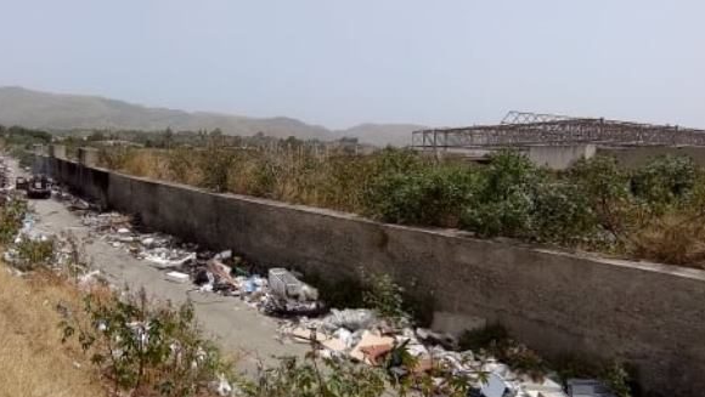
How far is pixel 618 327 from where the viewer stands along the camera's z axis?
18.1 ft

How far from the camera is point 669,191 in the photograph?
739 centimetres

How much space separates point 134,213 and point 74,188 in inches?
365

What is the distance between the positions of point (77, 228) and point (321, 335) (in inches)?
401

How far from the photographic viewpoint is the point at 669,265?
18.4 feet

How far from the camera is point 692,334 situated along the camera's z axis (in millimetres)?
5148

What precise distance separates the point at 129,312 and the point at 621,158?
1032cm

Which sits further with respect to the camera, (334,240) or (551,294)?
(334,240)

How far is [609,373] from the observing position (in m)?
5.45

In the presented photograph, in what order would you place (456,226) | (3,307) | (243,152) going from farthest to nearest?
(243,152) → (456,226) → (3,307)

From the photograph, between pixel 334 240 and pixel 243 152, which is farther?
pixel 243 152

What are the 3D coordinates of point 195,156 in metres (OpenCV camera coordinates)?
(-3.90, -1.04, 13.63)

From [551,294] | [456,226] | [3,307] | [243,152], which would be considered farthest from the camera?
[243,152]

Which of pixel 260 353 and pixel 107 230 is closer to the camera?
pixel 260 353

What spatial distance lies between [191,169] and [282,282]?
245 inches

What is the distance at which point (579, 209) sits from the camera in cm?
637

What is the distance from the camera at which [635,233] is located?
6035 millimetres

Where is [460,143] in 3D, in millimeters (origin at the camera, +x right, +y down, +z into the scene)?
(3488, -1799, 20172)

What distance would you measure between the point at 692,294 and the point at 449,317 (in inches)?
94.6

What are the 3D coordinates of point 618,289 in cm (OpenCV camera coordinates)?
(235, 84, 553)

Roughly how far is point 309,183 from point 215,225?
234 centimetres

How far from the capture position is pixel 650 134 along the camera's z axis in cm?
2042

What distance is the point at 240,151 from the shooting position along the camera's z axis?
12.2 meters
